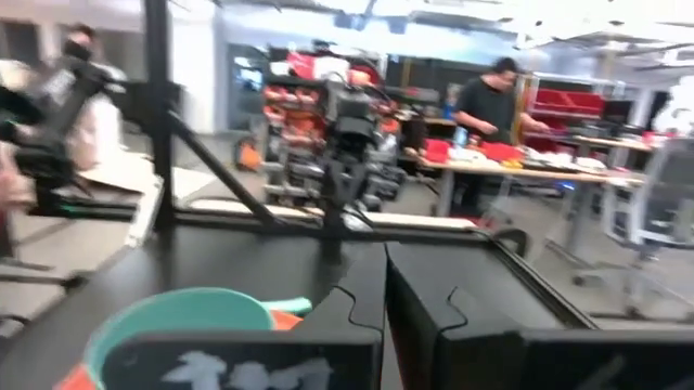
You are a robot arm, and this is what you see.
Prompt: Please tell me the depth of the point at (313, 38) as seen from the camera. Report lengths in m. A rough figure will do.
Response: ~4.07 metres.

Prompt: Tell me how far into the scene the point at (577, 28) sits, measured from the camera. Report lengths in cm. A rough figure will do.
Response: ~370 centimetres.

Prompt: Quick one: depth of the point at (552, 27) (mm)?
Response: ~3751 millimetres.

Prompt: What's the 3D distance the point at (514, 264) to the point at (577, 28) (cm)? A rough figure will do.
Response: ~418 centimetres.

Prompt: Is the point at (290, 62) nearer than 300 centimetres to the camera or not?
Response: Yes.

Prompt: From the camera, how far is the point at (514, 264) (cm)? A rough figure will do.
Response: ~67 centimetres.

